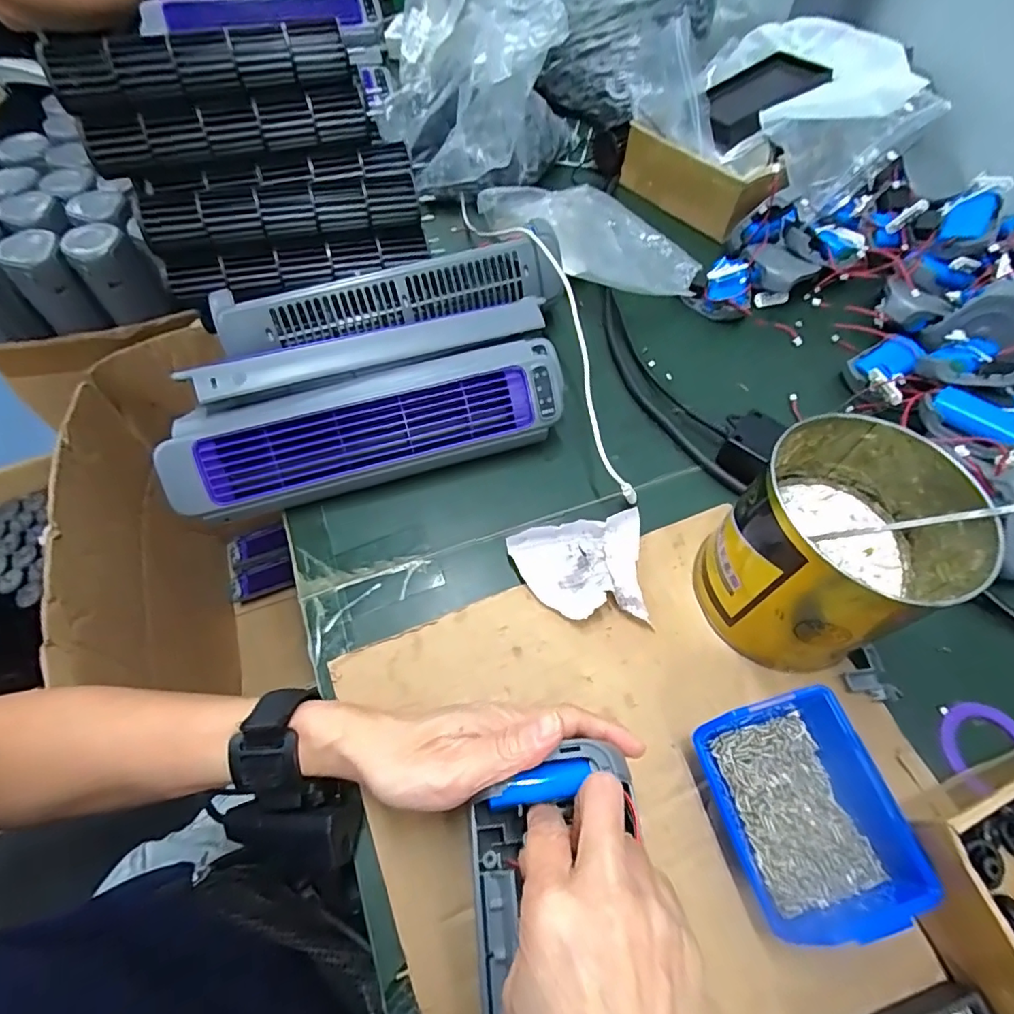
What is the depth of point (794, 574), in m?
0.287
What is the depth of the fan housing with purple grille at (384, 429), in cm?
43.3
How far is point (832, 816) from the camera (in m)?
0.280
